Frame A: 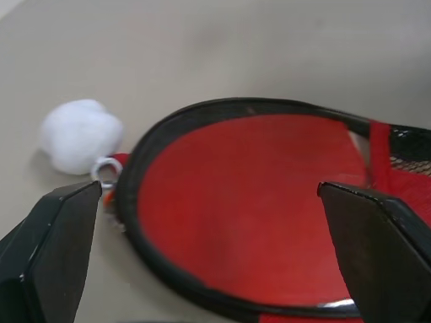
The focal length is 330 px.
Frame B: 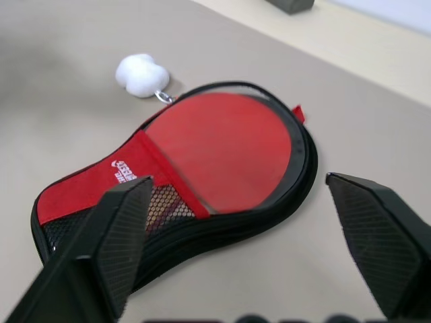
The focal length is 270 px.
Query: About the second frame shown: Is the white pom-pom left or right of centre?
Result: Left
